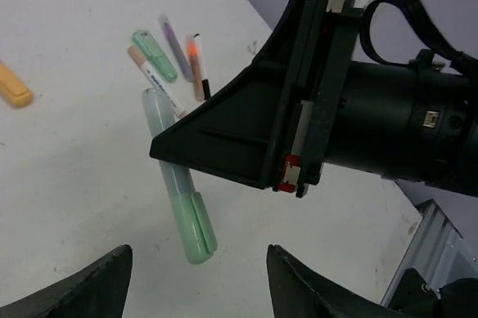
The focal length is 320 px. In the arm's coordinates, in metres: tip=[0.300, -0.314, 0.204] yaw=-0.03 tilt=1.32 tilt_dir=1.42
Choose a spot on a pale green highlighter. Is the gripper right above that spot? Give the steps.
Pale green highlighter: pixel (195, 228)
Going straight down, the gripper lands at: (124, 303)
Offset right in the image ≈ 0.011 m
Offset up in the image ≈ 0.026 m
Image right, in the arm's axes = (cos(yaw), sin(yaw)) = (cos(-0.03), sin(-0.03)) = (1.000, -0.030)
Image up, in the arm's axes = (-sin(yaw), cos(yaw)) = (0.030, 1.000)
Move = offset right × image right + offset up × image up = 0.011 × (1.000, -0.030) + 0.026 × (0.030, 1.000) = (0.012, 0.026) m
Goal = tip + move = (0.300, -0.314) + (0.012, 0.026) = (0.312, -0.288) m
Distance to move = √(0.012² + 0.026²) = 0.029 m
Lined up (within 0.02 m)? 0.029 ≥ 0.02, so no
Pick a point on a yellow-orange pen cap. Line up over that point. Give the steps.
Yellow-orange pen cap: pixel (4, 81)
Going straight down, the gripper lands at: (124, 303)
Offset right in the image ≈ -0.152 m
Offset up in the image ≈ 0.206 m
Image right, in the arm's axes = (cos(yaw), sin(yaw)) = (cos(-0.03), sin(-0.03)) = (1.000, -0.030)
Image up, in the arm's axes = (-sin(yaw), cos(yaw)) = (0.030, 1.000)
Move = offset right × image right + offset up × image up = -0.152 × (1.000, -0.030) + 0.206 × (0.030, 1.000) = (-0.146, 0.211) m
Goal = tip + move = (0.300, -0.314) + (-0.146, 0.211) = (0.154, -0.103) m
Distance to move = √((-0.146)² + 0.211²) = 0.257 m
Already lined up (within 0.02 m)? 0.257 ≥ 0.02, so no
